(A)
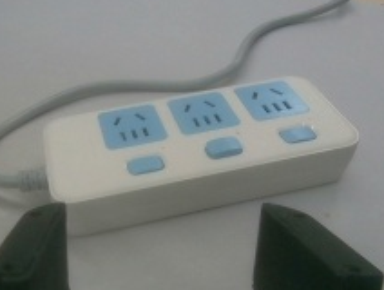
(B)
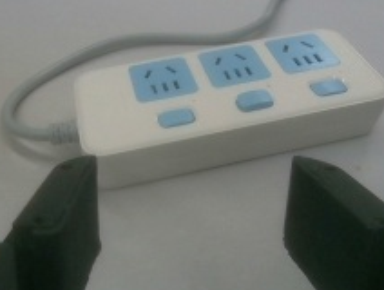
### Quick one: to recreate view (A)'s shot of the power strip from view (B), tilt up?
Yes

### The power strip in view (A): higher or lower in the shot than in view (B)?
Lower

